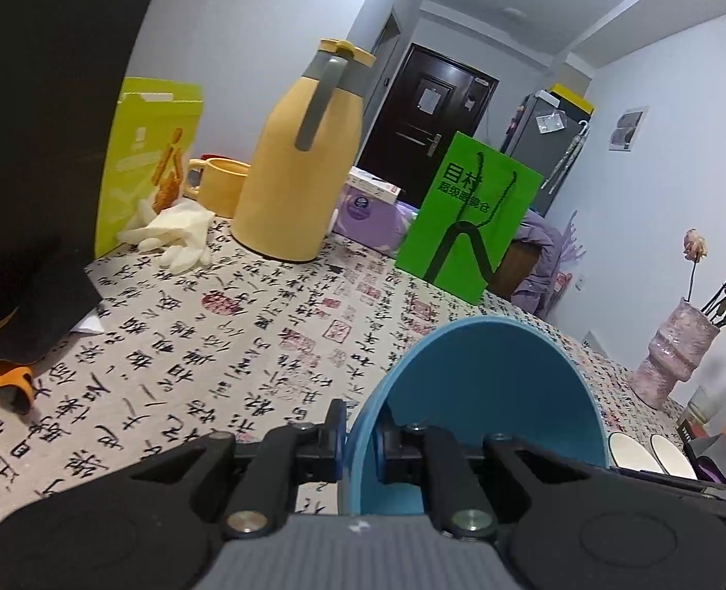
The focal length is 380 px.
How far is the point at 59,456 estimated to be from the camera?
0.174 meters

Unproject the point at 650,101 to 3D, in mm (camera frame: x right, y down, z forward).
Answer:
(1833, -1270, 1711)

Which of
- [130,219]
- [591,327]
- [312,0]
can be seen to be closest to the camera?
[130,219]

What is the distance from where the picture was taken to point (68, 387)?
0.220m

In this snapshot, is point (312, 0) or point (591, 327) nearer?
point (591, 327)

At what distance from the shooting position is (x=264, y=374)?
33.4 centimetres

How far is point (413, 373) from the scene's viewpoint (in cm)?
17.1

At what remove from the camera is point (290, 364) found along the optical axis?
1.181 feet

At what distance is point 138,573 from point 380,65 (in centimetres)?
467.0

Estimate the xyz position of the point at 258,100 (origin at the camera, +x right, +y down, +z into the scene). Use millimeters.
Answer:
(-813, -1547, 2683)

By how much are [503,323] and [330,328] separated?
294 millimetres

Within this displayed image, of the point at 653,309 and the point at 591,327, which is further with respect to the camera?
the point at 591,327

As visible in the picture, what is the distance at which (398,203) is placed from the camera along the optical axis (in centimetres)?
72.1

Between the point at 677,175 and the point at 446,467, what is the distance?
2.041 meters

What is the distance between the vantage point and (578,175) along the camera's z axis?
2619 mm

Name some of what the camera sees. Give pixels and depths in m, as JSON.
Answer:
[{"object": "blue bowl", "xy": [486, 399], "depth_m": 0.193}, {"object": "lime snack bag", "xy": [149, 153], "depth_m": 0.392}, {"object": "yellow mug", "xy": [218, 186], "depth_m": 0.579}, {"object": "pink vase", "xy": [676, 358], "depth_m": 0.629}]

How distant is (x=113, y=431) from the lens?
213 millimetres

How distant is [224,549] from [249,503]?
0.014m
